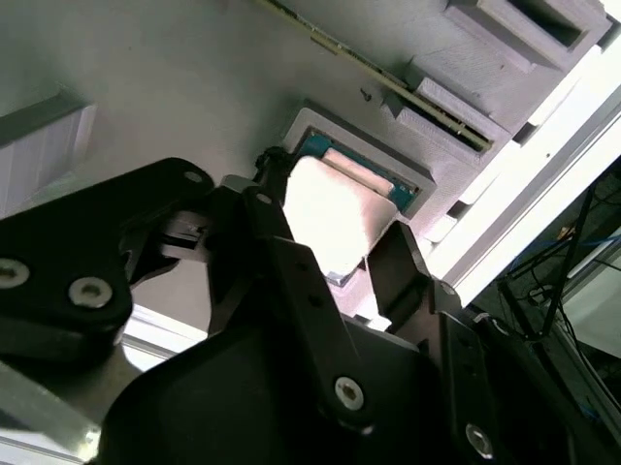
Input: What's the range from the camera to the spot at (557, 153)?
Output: ~15.4 centimeters
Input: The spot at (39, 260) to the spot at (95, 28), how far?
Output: ~10.2 centimeters
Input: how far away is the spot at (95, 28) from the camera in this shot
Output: ~13.0 centimeters
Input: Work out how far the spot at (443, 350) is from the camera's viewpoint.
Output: ~8.8 centimeters
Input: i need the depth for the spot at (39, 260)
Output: ~6.5 centimeters
